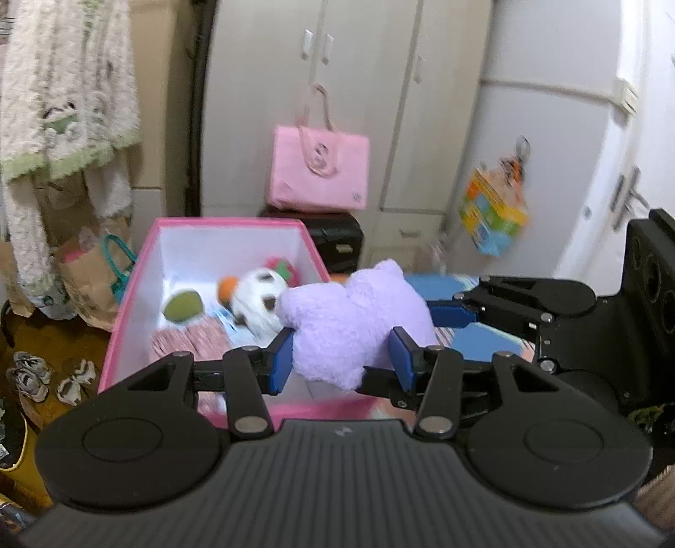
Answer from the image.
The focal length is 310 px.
Comparing the point at (427, 294) and the point at (336, 132), the smaller distance from the camera belongs to the point at (427, 294).
Relative to the camera, the point at (406, 372) sits at a depth of 10.7cm.
The z-distance from the camera to the point at (419, 371) is 10.1cm.
distance from the point at (427, 294) to the point at (406, 372) is roughly 45.0cm
In camera coordinates, the point at (305, 211) has a depth of 104.8cm.
The range from the camera to the point at (382, 284) is 18.1cm.
Relative to the camera, the point at (387, 281) sits at a depth of 18.5cm.
